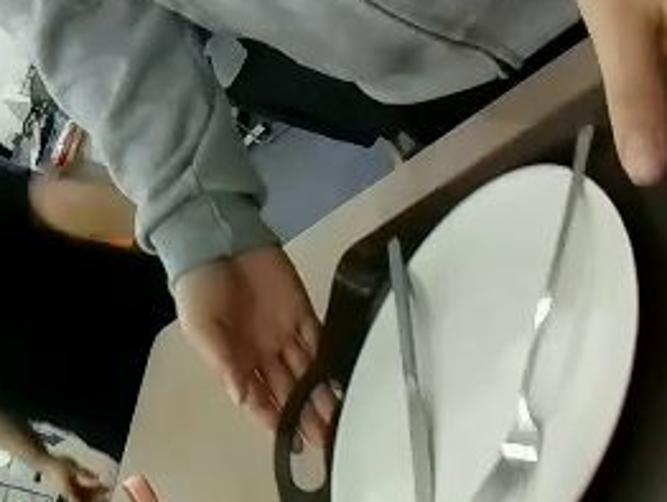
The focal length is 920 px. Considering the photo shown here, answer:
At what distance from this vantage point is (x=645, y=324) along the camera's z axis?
449 millimetres

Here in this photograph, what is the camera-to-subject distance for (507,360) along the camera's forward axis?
520 millimetres

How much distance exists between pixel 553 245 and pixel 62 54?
1.268 feet

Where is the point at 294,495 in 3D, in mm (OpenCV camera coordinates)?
(-29, 194, 721)

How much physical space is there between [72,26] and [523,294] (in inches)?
15.03

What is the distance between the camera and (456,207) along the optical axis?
620 mm

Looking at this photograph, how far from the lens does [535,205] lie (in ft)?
1.800

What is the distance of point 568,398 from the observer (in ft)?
1.500

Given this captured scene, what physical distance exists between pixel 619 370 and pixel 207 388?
26.90 inches

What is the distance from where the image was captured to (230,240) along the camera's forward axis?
2.175ft

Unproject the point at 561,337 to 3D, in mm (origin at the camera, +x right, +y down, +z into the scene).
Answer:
(122, 44, 482)

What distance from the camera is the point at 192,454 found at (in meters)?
1.005

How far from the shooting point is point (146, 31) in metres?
0.667

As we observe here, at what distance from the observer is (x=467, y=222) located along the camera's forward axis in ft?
1.980

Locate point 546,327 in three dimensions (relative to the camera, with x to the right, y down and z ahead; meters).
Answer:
(0.117, 0.040, 0.498)
